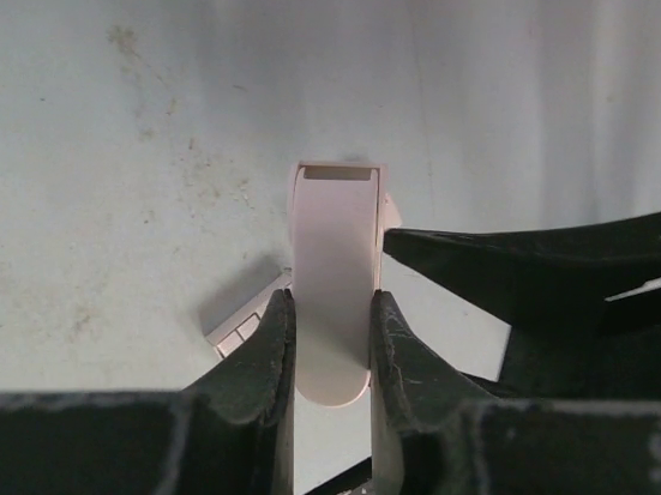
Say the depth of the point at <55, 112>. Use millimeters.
around 214 mm
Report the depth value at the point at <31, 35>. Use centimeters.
around 20.5 cm
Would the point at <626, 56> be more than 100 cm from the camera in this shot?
no
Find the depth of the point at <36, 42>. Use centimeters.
around 20.6 cm
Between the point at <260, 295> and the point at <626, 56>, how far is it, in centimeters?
around 39.1 cm
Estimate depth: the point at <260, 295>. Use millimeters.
around 280 mm
